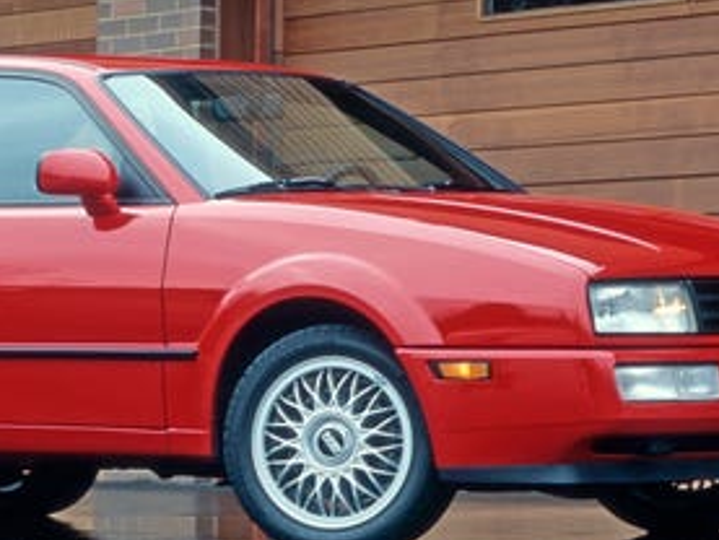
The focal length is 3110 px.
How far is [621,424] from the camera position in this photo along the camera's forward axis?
321 inches

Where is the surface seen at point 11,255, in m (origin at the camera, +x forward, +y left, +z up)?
(9.12, 1.02, 0.04)

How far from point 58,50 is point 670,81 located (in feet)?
12.8

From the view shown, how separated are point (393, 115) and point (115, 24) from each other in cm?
540

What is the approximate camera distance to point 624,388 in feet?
26.8

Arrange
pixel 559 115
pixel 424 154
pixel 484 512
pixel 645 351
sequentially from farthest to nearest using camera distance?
pixel 559 115, pixel 484 512, pixel 424 154, pixel 645 351

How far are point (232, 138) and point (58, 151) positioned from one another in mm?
599

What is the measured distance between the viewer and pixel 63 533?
10.2 m

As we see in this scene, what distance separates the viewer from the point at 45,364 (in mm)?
9016

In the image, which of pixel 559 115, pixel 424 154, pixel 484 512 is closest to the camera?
pixel 424 154

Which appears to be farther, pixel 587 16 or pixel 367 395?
pixel 587 16

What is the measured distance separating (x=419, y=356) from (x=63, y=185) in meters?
1.24

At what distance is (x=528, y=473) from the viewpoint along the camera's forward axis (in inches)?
324

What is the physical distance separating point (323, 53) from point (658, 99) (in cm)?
205

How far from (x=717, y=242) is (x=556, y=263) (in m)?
0.68

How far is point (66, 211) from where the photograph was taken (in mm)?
9082

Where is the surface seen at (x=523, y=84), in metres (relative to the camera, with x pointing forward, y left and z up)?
(13.97, -0.73, 0.83)

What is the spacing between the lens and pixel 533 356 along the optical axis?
8.21 m

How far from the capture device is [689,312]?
27.3 feet

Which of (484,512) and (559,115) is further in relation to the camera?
(559,115)

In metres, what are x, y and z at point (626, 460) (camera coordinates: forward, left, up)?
(8.31, -0.71, -0.51)

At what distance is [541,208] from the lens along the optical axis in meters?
8.96

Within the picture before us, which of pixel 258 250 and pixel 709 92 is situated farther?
pixel 709 92
